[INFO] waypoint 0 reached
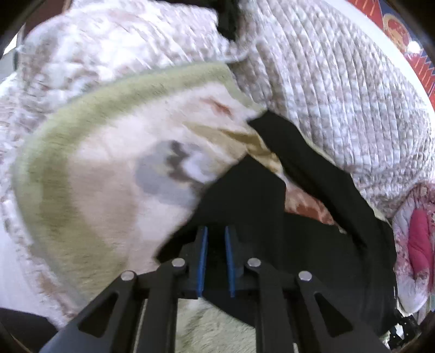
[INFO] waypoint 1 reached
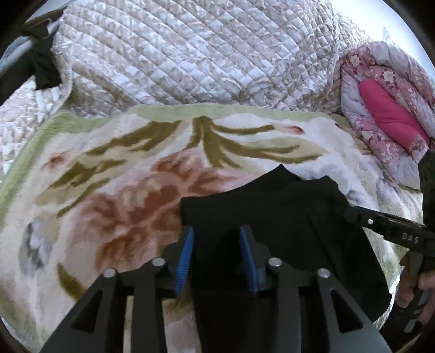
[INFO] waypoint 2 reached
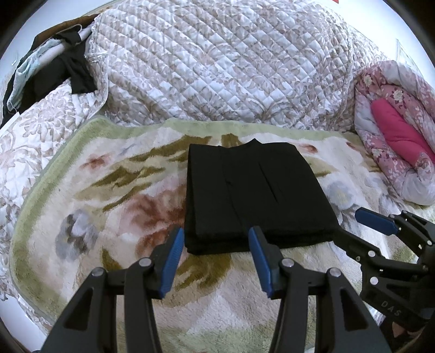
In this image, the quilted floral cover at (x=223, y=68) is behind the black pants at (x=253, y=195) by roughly 14.8 centimeters.
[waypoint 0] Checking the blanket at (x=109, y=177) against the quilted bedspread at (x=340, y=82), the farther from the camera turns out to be the quilted bedspread.
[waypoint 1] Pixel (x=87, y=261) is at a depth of 12.7 centimeters.
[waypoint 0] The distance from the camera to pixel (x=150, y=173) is 14.5 centimeters.
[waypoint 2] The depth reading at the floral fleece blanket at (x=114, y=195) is 22.8 centimeters.
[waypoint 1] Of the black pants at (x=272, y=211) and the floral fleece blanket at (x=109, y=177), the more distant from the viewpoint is the floral fleece blanket.
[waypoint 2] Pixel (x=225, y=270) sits 17.5 centimeters from the camera.
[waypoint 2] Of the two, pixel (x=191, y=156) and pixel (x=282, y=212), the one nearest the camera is pixel (x=282, y=212).
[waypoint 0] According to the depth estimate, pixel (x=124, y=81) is 13.6 centimeters from the camera.
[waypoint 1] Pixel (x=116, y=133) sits 23.8 centimeters from the camera.
